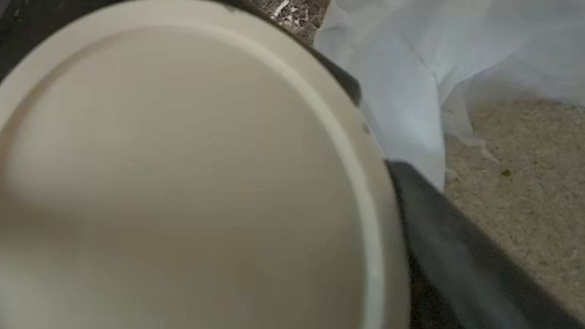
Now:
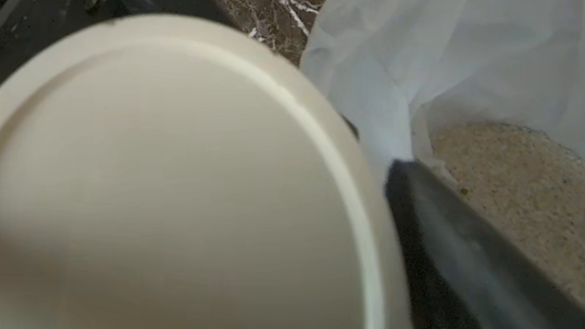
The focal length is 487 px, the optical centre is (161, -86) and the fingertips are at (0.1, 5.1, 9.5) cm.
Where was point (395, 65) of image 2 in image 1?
[422, 44]
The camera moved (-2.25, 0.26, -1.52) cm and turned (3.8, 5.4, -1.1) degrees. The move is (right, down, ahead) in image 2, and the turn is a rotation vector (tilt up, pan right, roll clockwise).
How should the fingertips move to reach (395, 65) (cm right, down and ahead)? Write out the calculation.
Match in image 1: (422, 44)
Lens distortion: small
Corrected for the turn = (422, 44) rotated by (-3.8, -5.4, 1.1) degrees = (367, 77)
Disparity in x = 367 - 395 = -28 px
Pixels from centre = 367 - 161 = 206 px
Depth = (focal length · move right - pixels from centre · move ahead) / disparity = (487 · (-2.25) - 206 · (-1.52)) / (-28) = (-1095.75 - (-313.12)) / (-28) = -782.63 / (-28) = 28.0 cm
Right of the camera ≈ 13.5 cm
Down from the camera ≈ 8.1 cm
Offset = (right, down, depth) - fingertips = (13.5, 8.1, 28.0) - (0.1, 5.1, 9.5) = (13.4, 3.0, 18.5) cm
Would the fingertips close on that exact spot? no
